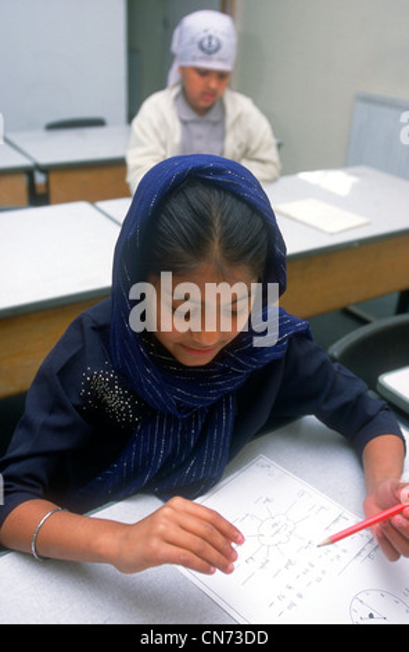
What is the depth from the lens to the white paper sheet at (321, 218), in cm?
210.0
